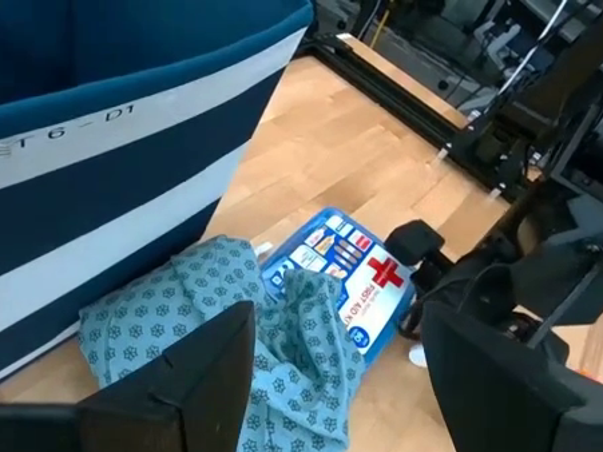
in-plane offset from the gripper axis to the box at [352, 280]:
right 4.6 cm and down 12.7 cm
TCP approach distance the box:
30.4 cm
